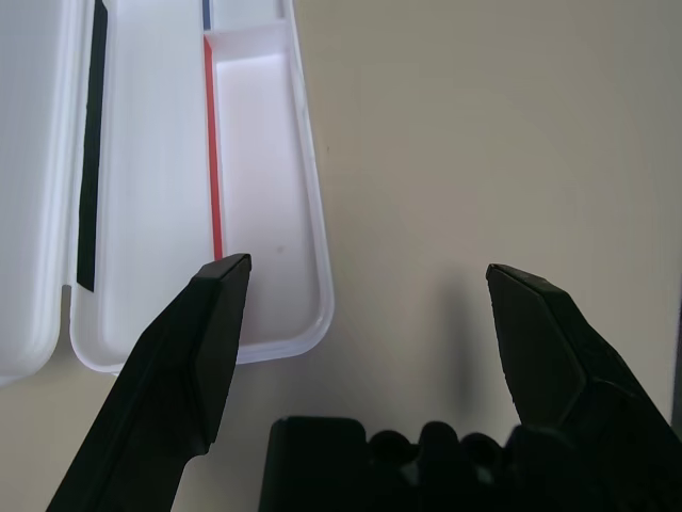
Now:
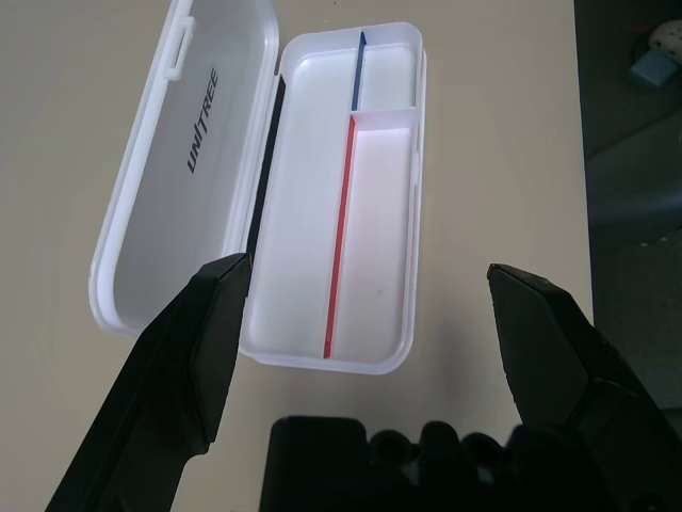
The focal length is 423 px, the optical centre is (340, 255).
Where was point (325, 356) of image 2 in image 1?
hidden
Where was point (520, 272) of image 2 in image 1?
on the gripper
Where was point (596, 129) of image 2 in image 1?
hidden
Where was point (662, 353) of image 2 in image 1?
hidden
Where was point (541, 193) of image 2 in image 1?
[626, 274]
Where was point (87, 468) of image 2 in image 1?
on the gripper
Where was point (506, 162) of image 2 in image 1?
[586, 217]
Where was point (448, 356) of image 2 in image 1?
hidden
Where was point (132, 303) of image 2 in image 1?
out of view
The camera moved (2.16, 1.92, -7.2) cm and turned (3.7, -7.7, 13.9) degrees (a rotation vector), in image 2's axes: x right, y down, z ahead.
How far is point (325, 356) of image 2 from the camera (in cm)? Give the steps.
Same point in image 1: hidden, so can't triangulate
Estimated depth ≈ 20.1 cm
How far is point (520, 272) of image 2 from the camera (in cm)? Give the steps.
Same point in image 1: it moves with the camera, so can't triangulate
Estimated depth ≈ 10.9 cm
